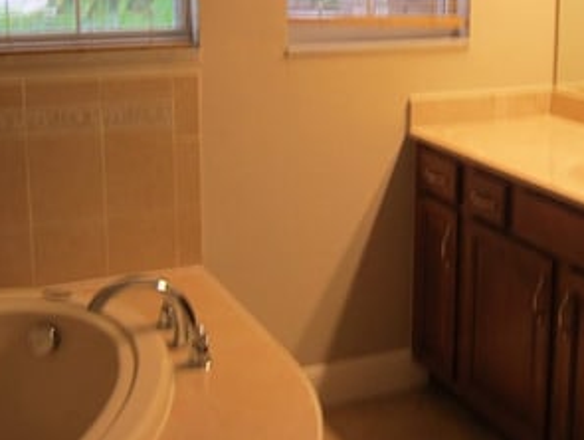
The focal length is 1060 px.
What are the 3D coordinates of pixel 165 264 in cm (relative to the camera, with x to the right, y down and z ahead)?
(-34, 12, 299)

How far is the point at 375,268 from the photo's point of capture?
3.31 meters

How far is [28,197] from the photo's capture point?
2.81 meters

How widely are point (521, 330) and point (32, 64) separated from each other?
142 centimetres

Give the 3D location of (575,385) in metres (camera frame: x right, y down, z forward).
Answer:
(0.69, 0.40, 2.56)

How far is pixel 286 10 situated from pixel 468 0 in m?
0.60

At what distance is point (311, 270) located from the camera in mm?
3226

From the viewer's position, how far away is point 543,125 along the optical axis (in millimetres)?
3222

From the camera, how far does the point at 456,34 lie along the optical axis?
3227 millimetres

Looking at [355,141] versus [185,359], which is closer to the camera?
[185,359]

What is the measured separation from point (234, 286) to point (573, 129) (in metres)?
1.12

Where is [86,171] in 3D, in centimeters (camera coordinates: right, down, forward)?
(-53, -13, 285)

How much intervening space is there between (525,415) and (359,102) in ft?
3.33

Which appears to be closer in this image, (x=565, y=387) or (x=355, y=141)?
(x=565, y=387)

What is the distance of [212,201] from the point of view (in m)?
3.04

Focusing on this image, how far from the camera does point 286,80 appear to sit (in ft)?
9.93

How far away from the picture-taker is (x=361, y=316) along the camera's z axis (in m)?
3.32

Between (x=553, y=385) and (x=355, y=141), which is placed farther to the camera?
(x=355, y=141)

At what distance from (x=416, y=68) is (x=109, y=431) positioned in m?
1.61

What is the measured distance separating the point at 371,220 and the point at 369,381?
51 centimetres

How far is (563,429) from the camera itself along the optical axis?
2.63m
